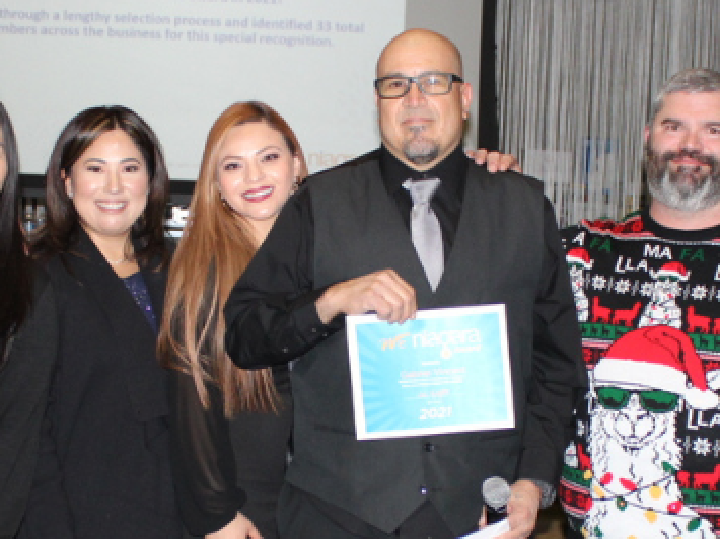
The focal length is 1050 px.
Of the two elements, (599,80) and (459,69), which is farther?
(599,80)

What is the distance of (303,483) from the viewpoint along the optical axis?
2.13 m

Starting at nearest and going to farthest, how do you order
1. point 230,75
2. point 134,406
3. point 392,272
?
point 392,272 → point 134,406 → point 230,75

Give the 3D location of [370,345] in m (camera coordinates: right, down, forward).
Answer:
(0.02, 0.14, 1.99)

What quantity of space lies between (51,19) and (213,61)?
2.85 ft

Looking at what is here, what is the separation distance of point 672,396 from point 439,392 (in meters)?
0.52

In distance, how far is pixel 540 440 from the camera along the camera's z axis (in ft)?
6.97

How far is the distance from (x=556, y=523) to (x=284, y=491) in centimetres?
318

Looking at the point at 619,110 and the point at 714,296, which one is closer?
the point at 714,296

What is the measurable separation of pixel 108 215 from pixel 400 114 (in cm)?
77

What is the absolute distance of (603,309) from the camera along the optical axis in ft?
7.41

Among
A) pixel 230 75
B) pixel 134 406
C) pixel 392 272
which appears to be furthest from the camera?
pixel 230 75

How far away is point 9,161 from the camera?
89.9 inches

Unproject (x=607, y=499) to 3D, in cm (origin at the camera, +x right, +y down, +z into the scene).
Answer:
(53, 49, 220)

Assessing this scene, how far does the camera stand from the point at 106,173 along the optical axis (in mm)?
2462

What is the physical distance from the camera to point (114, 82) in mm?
5681

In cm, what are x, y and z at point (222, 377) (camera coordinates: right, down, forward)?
(-30, 24, 230)

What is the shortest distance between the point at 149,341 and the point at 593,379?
99 centimetres

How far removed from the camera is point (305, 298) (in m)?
2.04

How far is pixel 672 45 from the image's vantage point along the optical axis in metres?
6.01

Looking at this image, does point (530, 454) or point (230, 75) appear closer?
point (530, 454)

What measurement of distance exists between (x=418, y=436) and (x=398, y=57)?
2.52 feet

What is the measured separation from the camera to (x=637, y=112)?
6.00 meters
